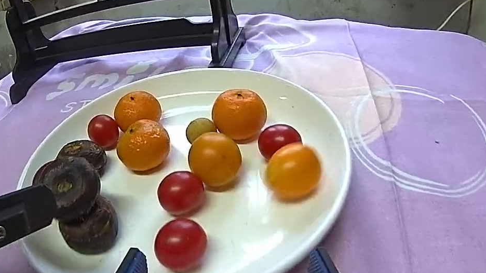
**Question:** Find the distance between the brownish-orange round fruit @ (144, 143) and the red tomato @ (181, 239). I need it in cm. Digits only.
**Answer:** 9.8

**Question:** How far should the jaws open to grab the brownish-orange round fruit @ (144, 143)? I need it in cm. Digits only.
**Answer:** 4.2

**Question:** Tell me how wide the red tomato @ (181, 239) is. I need it in cm. Digits only.
**Answer:** 2.8

**Question:** If you measured from the camera, would the red tomato @ (181, 239) or the brownish-orange round fruit @ (144, 143) be closer?
**Answer:** red tomato

**Question:** please estimate depth for the white oval plate
I need it in cm. Digits only.
**Answer:** 19.6

